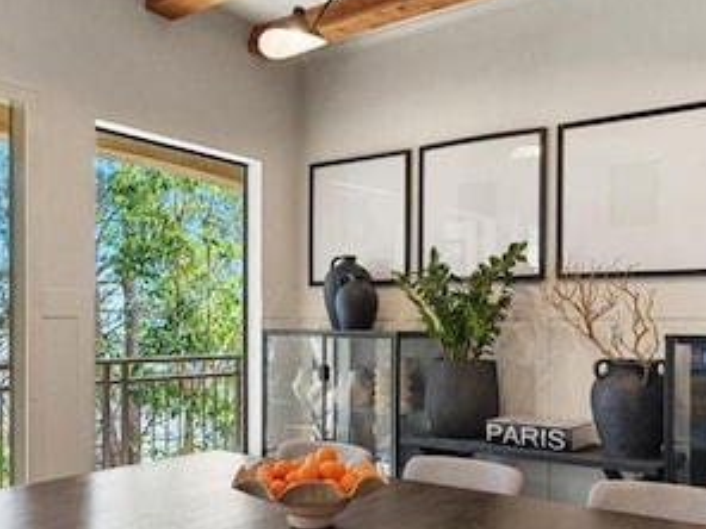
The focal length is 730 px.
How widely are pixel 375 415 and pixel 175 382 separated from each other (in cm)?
133

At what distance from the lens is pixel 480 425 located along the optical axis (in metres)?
3.10

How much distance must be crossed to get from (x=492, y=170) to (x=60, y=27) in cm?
194

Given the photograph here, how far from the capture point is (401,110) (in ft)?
12.7

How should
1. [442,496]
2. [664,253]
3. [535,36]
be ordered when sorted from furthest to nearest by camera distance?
[535,36] > [664,253] > [442,496]

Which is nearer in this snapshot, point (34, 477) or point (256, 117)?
point (34, 477)

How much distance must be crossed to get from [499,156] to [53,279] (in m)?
2.02

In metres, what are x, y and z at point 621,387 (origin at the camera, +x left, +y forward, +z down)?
(-1.01, 2.61, 0.46)

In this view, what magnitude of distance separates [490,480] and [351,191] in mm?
2146

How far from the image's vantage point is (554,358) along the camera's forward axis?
317cm

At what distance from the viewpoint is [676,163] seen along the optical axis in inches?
113

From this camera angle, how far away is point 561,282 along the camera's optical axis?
3.18m

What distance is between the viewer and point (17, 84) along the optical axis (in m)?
3.11

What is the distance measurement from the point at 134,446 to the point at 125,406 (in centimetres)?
25

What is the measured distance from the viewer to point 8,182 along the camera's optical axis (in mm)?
3187

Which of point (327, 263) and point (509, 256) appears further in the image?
point (327, 263)

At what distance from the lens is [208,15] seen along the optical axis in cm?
388

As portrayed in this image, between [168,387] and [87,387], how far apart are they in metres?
1.06

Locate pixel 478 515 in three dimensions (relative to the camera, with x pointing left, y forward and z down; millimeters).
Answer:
(-330, 1827, 661)

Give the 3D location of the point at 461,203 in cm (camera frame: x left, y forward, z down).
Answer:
(-55, 358, -29)

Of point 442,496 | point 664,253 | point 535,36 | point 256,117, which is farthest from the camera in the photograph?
point 256,117

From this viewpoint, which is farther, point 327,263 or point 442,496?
point 327,263

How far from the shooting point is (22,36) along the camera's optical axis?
315 cm
